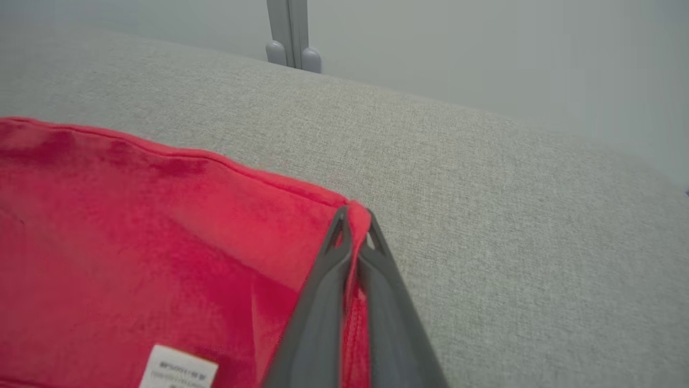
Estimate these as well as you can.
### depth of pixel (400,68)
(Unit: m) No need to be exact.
approximately 0.52 m

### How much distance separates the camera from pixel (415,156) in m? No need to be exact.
approximately 0.21 m

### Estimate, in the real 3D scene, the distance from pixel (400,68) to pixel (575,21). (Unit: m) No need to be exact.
approximately 0.28 m

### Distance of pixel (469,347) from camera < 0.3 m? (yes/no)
yes

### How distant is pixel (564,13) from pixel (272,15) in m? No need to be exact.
approximately 0.49 m

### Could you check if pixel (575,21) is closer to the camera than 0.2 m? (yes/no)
no

